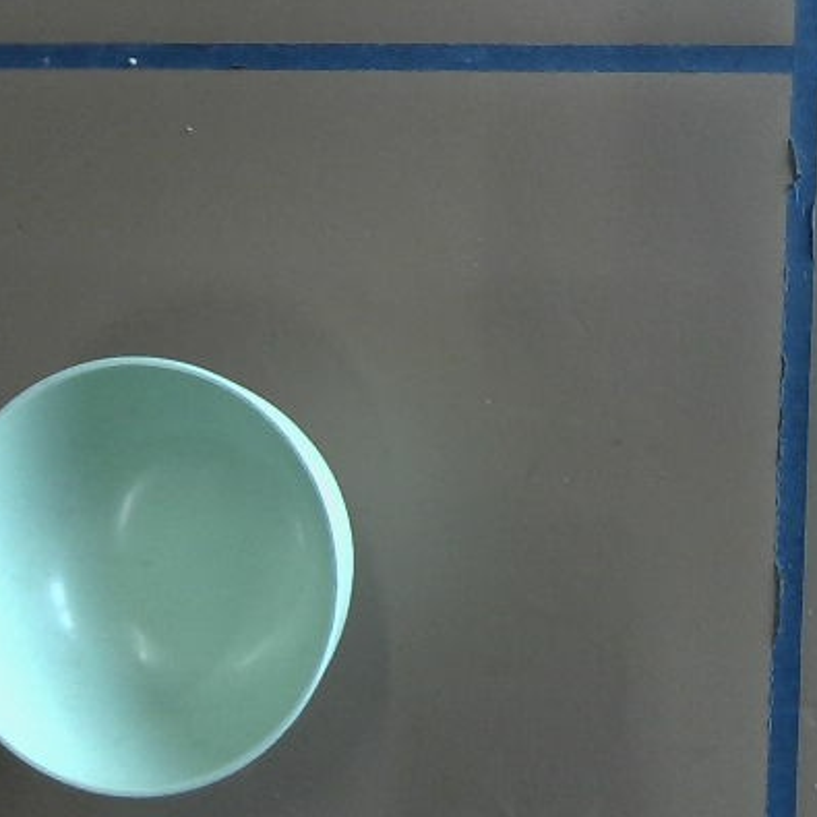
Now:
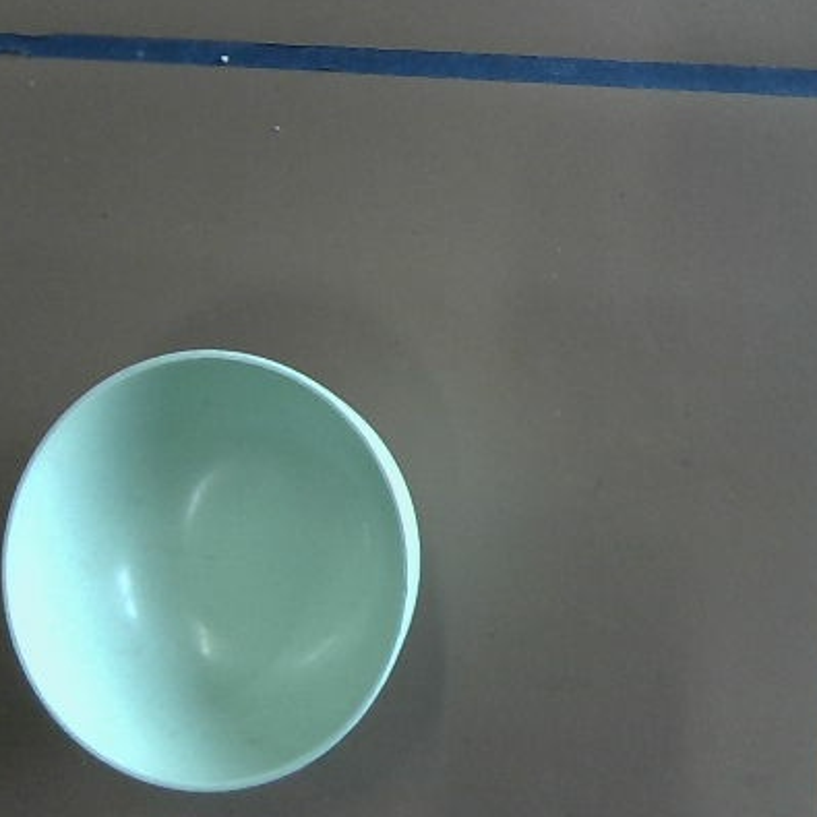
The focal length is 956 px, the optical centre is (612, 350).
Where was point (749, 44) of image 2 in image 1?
[658, 22]
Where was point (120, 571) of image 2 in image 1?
[54, 583]
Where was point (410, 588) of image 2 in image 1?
[342, 583]
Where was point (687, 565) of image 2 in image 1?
[623, 544]
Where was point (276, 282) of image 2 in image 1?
[197, 284]
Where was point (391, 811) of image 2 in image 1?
[344, 804]
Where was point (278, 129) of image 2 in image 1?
[190, 129]
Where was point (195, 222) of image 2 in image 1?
[112, 228]
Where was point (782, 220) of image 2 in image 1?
[700, 196]
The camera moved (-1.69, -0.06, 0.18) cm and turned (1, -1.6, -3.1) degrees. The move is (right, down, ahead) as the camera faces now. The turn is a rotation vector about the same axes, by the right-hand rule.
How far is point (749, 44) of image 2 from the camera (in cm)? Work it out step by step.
Match in image 1: (658, 22)
Lens distortion: small
Without the rotation = (658, 22) rotated by (-1, 1.6, 3.1) degrees = (702, 44)
Disparity in x = 702 - 749 = -47 px
Pixels from centre = 702 - 612 = 90 px
Depth = (focal length * move right - pixels from centre * move ahead) / disparity = (956 * (-1.69) - 90 * 0.18) / (-47) = (-1615.64 - 16.2) / (-47) = -1631.84 / (-47) = 34.7 cm
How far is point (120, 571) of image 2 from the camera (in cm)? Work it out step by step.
Match in image 1: (54, 583)
Lens distortion: small
Without the rotation = (54, 583) rotated by (-1, 1.6, 3.1) degrees = (75, 567)
Disparity in x = 75 - 120 = -45 px
Pixels from centre = 75 - 612 = -537 px
Depth = (focal length * move right - pixels from centre * move ahead) / disparity = (956 * (-1.69) - (-537) * 0.18) / (-45) = (-1615.64 - (-96.66)) / (-45) = -1518.98 / (-45) = 33.8 cm
